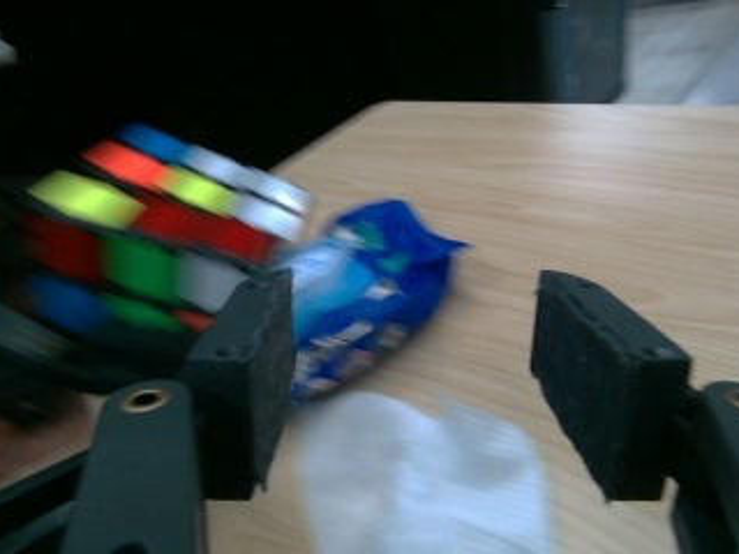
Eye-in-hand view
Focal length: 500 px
From the viewpoint of this photo, the spot at (x=296, y=121) is 1.268 m away.
From the camera's viewpoint, the closer of the spot at (x=292, y=116) and the spot at (x=446, y=303) is the spot at (x=446, y=303).
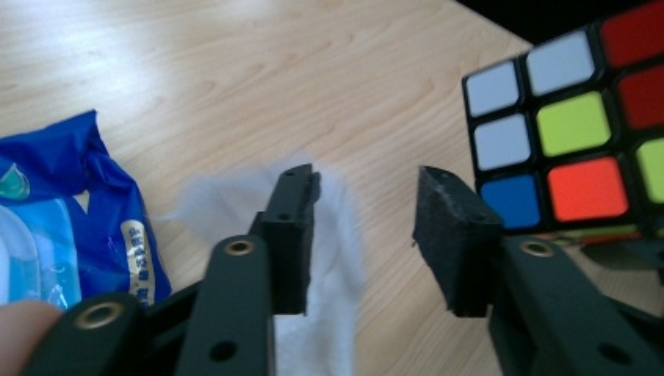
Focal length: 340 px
From the viewpoint of this photo, the spot at (x=174, y=19) is 0.318 m away.
From the camera's viewpoint, the closer of the spot at (x=534, y=152) and the spot at (x=476, y=221) is the spot at (x=476, y=221).
